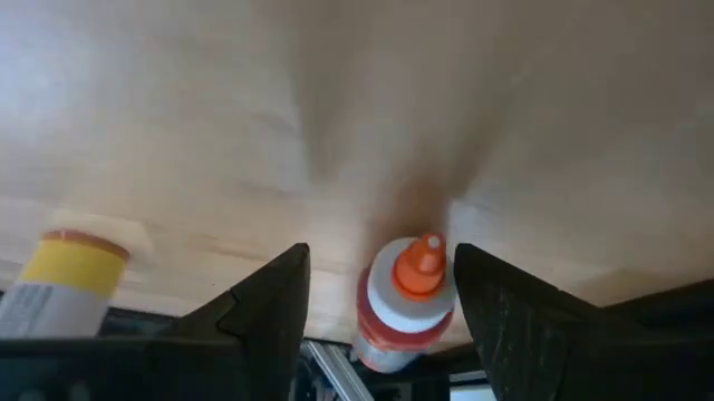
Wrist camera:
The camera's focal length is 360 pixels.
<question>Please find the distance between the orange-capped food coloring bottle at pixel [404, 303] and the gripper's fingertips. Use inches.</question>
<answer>About 0.5 in from the orange-capped food coloring bottle at pixel [404, 303].</answer>
